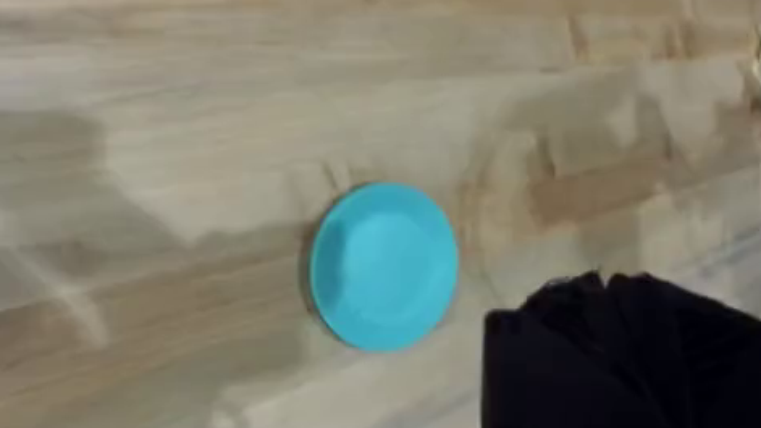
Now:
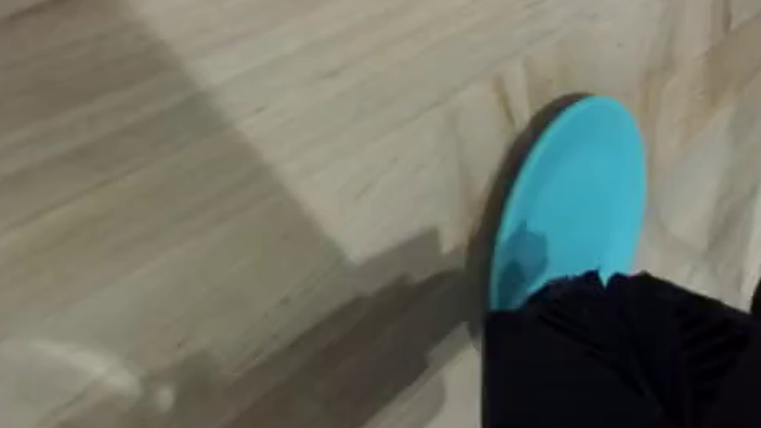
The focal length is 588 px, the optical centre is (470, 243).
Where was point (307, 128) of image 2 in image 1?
[206, 160]
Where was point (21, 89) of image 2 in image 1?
[97, 123]
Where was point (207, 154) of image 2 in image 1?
[158, 159]
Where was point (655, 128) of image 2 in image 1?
[476, 222]
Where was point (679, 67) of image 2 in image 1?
[496, 188]
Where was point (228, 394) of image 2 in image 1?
[147, 263]
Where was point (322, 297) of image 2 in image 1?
[203, 237]
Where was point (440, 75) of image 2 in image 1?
[283, 153]
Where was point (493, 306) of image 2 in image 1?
[313, 279]
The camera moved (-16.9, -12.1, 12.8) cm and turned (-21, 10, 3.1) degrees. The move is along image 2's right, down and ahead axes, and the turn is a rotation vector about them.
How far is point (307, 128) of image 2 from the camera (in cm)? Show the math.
In image 1: (206, 160)
Lens distortion: small
With the camera's turn undone = (206, 160) rotated by (21, -10, -3.1) degrees = (9, -86)
Disparity in x = 9 - 307 = -298 px
Pixels from centre = 9 - 470 = -461 px
Depth = (focal length * move right - pixels from centre * move ahead) / disparity = (588 * (-16.9) - (-461) * 12.8) / (-298) = (-9937.2 - (-5900.8)) / (-298) = -4036.4 / (-298) = 13.5 cm
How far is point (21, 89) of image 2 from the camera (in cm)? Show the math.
In image 1: (97, 123)
Lens distortion: small
With the camera's turn undone = (97, 123) rotated by (21, -10, -3.1) degrees = (-169, -143)
Disparity in y = -143 - 89 = -232 px
Pixels from centre = -143 - 243 = -386 px
Depth = (focal length * move down - pixels from centre * move ahead) / disparity = (588 * (-12.1) - (-386) * 12.8) / (-232) = (-7114.8 - (-4940.8)) / (-232) = -2174 / (-232) = 9.4 cm
